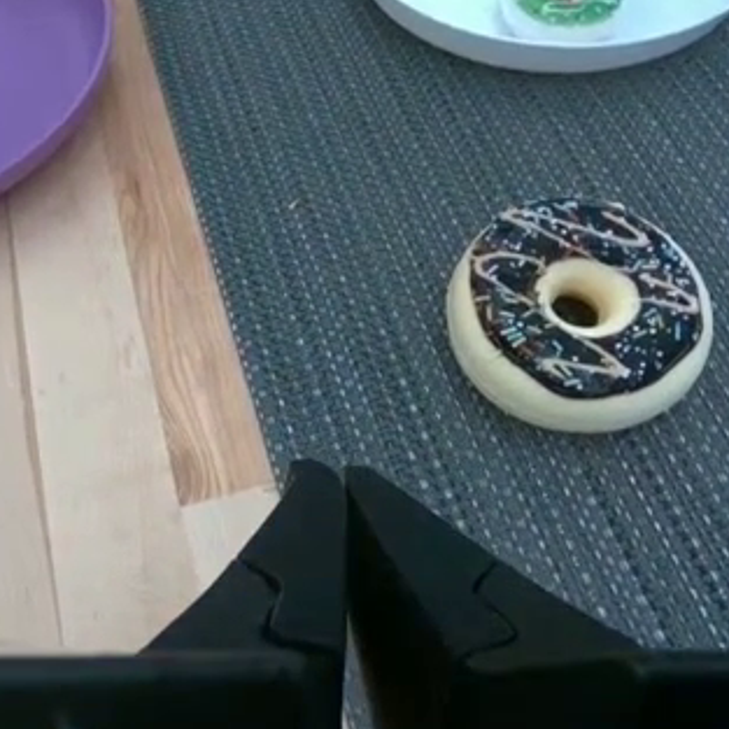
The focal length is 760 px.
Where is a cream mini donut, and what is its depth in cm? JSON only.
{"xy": [578, 301], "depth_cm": 25.3}
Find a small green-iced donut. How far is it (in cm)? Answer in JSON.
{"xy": [562, 1], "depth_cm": 31.8}
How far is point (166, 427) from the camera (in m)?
0.262
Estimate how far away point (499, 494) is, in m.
0.241
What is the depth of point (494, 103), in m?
0.321
